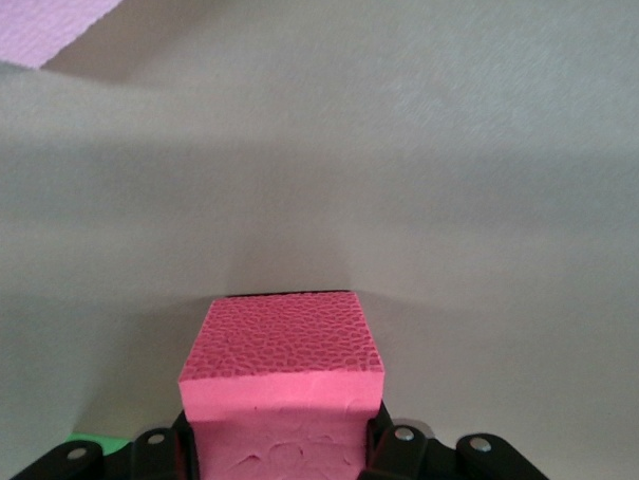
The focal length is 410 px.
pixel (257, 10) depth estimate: 15 cm
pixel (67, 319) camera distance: 18 cm
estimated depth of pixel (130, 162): 16 cm
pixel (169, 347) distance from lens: 18 cm
